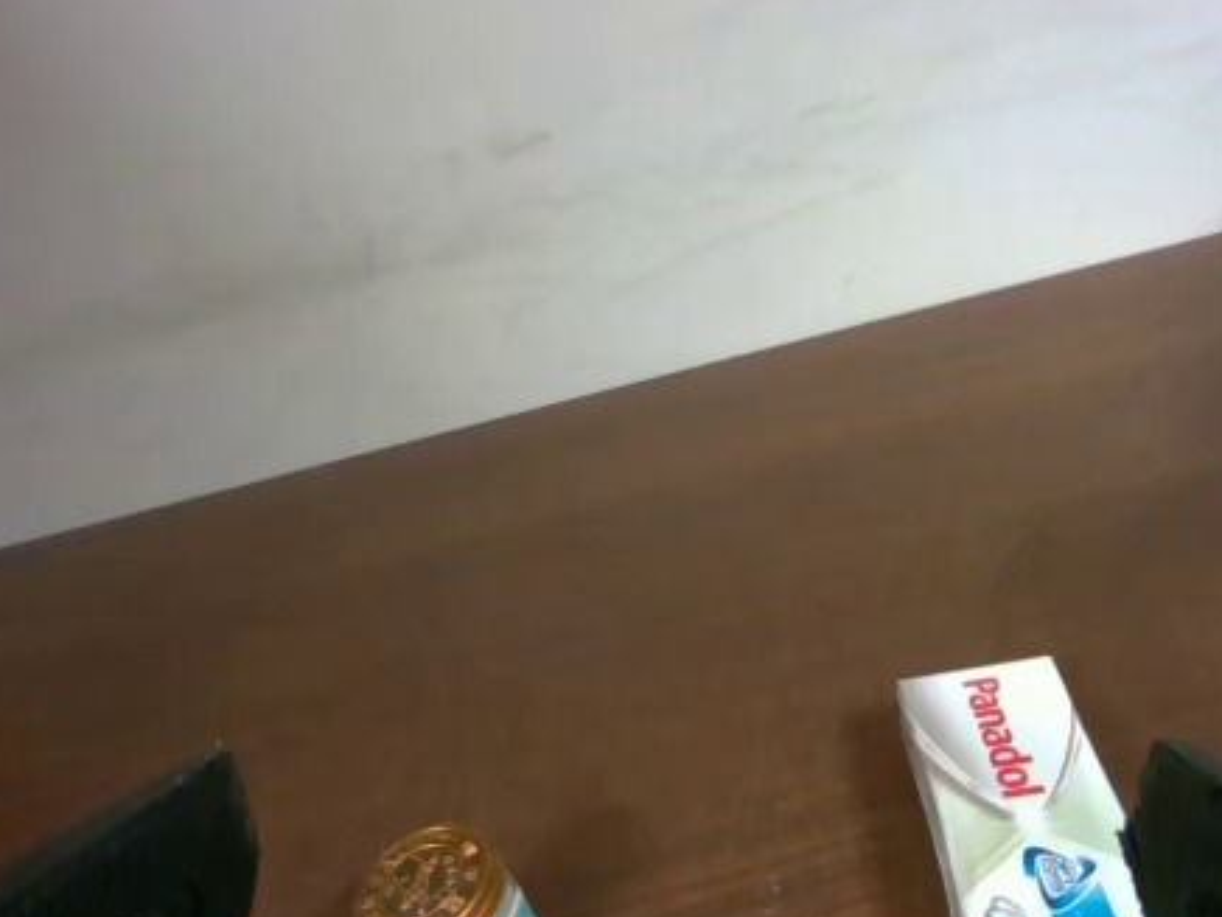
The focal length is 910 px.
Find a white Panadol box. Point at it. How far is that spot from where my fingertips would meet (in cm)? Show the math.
Where the fingertips would meet: pixel (692, 796), depth ~ 9.5 cm
White Panadol box: pixel (1018, 795), depth ~ 25.0 cm
Forward = object depth - fingertip depth = 25.0 - 9.5 = 15.5 cm
Right of the fingertips ~ 8.8 cm
Down from the fingertips ~ 5.5 cm
Distance = sqrt(forward**2 + right**2 + down**2) = sqrt(15.5**2 + 8.8**2 + 5.5**2) = 18.7 cm
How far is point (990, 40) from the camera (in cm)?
55.4
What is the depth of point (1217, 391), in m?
0.46
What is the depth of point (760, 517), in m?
0.46
